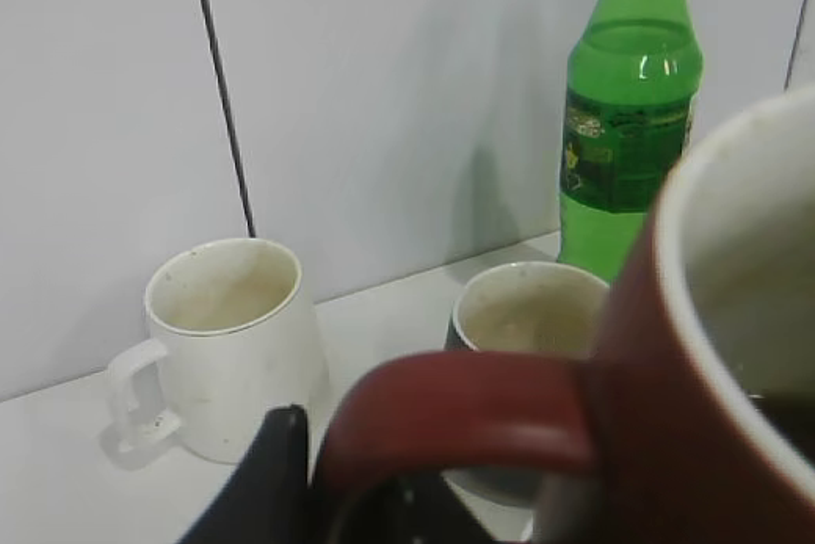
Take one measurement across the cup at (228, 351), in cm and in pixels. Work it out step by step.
Real size ≈ 10.9 cm
Edges: (106, 377), (318, 332)
Size in pixels = √((318 - 106)² + (377 - 332)²) = 217 px
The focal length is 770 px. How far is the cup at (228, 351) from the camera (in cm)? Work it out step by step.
Distance = focal length · real size / size in pixels = 770 · 10.9 / 217 = 38.7 cm
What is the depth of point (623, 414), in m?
0.08
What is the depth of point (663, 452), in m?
0.08
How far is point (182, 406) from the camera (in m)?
0.39
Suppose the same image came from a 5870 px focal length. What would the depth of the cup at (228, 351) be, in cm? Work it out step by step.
Distance = focal length · real size / size in pixels = 5870 · 10.9 / 217 = 294.9 cm
